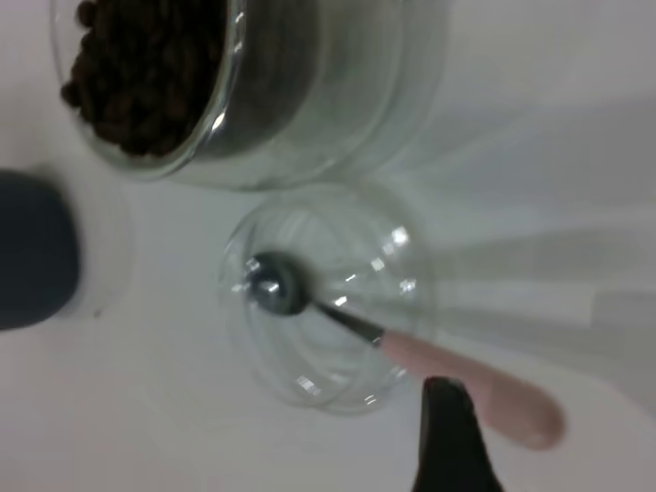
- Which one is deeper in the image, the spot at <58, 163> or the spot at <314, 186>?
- The spot at <58, 163>
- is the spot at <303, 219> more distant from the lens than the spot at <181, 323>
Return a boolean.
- False
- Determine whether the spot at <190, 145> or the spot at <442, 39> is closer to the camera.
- The spot at <190, 145>
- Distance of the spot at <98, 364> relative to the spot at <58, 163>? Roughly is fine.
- 117 millimetres
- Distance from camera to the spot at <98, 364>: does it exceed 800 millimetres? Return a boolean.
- False
